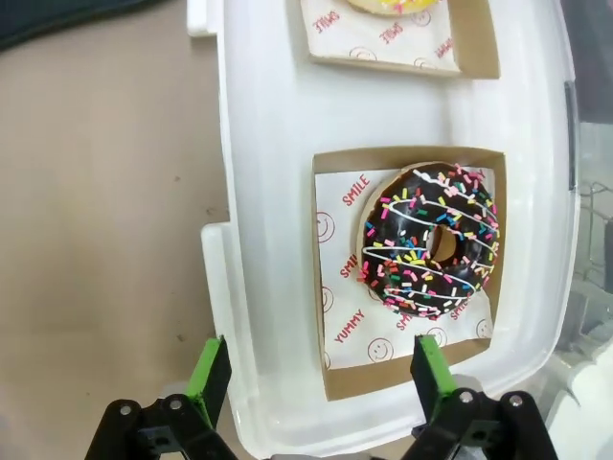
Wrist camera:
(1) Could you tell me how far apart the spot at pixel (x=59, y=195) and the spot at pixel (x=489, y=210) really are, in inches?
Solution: 9.9 inches.
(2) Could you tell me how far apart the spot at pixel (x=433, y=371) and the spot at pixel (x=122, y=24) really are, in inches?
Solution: 9.1 inches.
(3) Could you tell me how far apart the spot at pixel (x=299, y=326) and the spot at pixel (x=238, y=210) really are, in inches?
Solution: 3.2 inches.
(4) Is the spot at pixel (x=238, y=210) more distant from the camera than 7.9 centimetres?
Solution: Yes.
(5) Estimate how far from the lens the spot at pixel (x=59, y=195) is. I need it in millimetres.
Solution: 164 millimetres.
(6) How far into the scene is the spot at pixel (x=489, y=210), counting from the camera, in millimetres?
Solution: 184 millimetres.
